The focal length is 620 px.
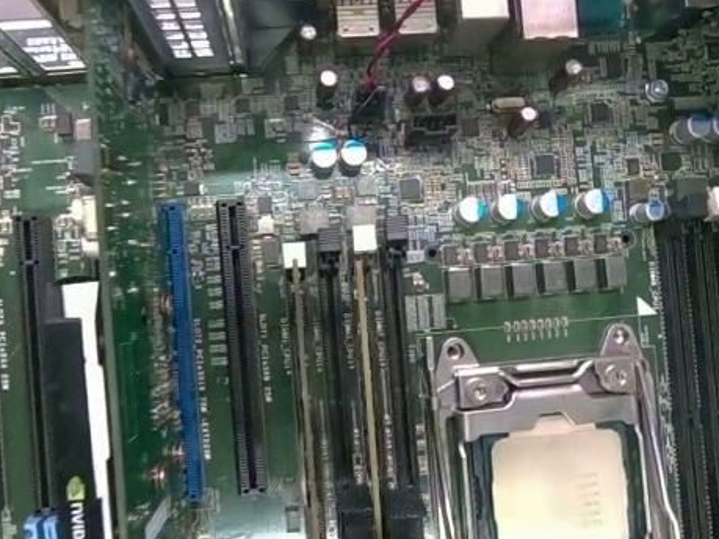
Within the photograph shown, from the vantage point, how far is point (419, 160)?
0.669 ft

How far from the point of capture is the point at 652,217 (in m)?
0.203

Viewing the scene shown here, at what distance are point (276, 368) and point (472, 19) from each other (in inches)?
4.74

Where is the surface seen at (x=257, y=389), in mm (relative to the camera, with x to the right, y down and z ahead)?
(-32, 38, 193)

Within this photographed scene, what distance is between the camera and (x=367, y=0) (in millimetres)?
188

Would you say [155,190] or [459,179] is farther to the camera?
[459,179]

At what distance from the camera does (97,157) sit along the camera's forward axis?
0.124 m

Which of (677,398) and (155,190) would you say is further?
(677,398)

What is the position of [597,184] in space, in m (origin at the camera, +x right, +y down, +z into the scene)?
(0.080, -0.029, 0.210)

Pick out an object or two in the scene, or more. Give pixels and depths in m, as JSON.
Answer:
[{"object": "processor socket", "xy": [553, 481], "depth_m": 0.195}]

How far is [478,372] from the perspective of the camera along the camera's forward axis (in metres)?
0.198

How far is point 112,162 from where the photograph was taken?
13.1 centimetres

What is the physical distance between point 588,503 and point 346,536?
0.329 feet

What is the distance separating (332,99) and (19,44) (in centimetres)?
9.3

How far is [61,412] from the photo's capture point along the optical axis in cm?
12.3

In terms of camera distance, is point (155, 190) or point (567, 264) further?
point (567, 264)

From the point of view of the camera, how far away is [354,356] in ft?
0.630

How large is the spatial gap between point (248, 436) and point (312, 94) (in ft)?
0.363
